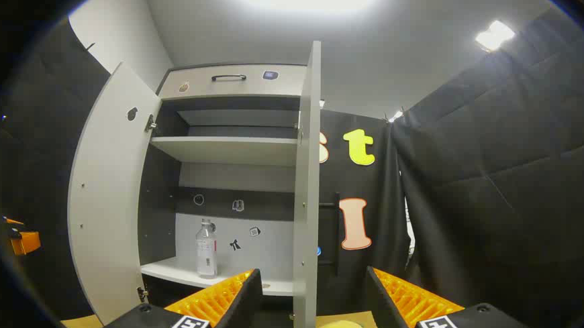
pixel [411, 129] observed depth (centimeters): 113.7
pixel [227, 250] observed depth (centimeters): 75.9
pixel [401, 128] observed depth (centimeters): 123.4
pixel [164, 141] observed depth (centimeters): 63.1
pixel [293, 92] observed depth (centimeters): 63.9
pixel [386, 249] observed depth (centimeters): 100.3
